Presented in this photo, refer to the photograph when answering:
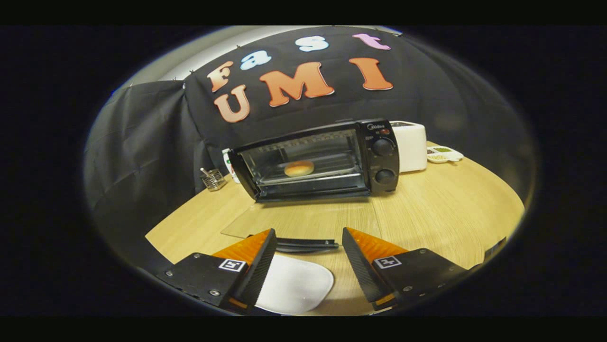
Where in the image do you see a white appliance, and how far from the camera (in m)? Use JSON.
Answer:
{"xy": [411, 145], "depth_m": 0.300}

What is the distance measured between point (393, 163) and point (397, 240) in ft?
0.482

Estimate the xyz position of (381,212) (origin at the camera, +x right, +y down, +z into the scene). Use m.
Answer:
(0.130, 0.071, 0.248)

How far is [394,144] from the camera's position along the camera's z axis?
22.7 centimetres

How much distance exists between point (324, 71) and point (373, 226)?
99.0 cm

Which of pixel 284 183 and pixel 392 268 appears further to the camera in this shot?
pixel 284 183

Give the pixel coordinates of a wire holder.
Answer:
(214, 180)

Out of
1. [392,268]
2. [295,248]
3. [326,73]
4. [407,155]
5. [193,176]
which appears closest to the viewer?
[392,268]

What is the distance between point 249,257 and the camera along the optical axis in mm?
88

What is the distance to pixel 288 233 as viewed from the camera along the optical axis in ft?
0.880

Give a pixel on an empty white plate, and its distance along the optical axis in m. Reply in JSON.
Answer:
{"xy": [293, 285], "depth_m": 0.151}

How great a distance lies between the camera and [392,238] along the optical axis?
0.607 feet

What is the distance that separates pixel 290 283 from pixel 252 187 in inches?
10.97

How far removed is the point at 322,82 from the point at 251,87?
0.511 meters

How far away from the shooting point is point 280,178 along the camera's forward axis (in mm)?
357

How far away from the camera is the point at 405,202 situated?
0.244m

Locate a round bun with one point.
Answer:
[298, 168]

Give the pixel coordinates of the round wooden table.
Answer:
[441, 214]

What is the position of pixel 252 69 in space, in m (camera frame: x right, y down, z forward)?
(-0.399, -0.898, 0.809)

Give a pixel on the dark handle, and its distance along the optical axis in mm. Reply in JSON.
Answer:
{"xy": [305, 245], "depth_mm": 184}

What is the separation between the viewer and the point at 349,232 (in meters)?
0.129

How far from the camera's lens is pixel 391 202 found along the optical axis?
0.851ft

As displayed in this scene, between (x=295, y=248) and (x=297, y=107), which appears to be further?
(x=297, y=107)
